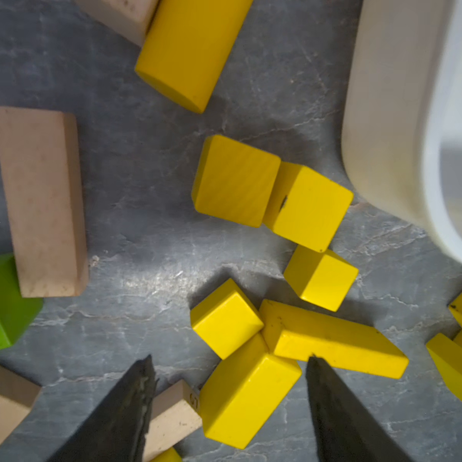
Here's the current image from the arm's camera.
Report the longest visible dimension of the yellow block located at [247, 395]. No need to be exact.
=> 2 in.
